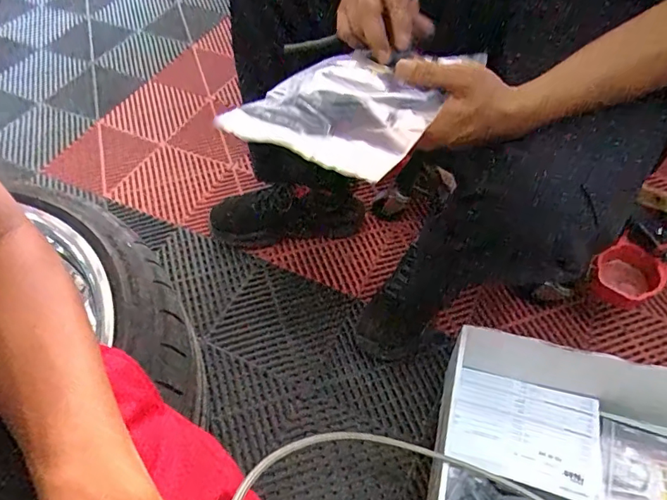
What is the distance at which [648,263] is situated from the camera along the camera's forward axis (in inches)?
31.75

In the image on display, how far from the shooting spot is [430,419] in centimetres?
78.7

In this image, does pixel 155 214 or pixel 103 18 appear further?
pixel 103 18

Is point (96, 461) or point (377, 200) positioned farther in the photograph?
point (377, 200)

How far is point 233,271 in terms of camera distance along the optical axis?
97.1 cm

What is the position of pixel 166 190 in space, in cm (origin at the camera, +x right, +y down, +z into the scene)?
(-36.6, -13.0, 111.4)

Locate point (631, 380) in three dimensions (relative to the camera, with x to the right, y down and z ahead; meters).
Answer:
(0.422, 0.184, 0.717)

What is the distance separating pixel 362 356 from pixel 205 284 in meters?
0.330

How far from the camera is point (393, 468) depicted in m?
0.740

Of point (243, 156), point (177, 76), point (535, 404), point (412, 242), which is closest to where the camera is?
point (535, 404)

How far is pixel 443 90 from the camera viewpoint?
432mm

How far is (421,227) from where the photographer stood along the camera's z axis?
1.038 m

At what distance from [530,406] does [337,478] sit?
12.05 inches

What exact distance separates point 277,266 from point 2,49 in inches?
46.20

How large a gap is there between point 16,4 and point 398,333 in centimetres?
174.5

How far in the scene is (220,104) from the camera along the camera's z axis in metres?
1.284

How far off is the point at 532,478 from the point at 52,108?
53.65 inches

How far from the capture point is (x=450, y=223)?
102.1 cm

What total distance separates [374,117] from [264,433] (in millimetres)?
554

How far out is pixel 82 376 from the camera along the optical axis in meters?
0.290

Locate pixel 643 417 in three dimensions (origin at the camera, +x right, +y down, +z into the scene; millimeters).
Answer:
(476, 256, 777)

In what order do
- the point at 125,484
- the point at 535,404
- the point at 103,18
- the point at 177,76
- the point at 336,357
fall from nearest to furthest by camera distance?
1. the point at 125,484
2. the point at 535,404
3. the point at 336,357
4. the point at 177,76
5. the point at 103,18

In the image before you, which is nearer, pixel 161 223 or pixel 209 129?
pixel 161 223
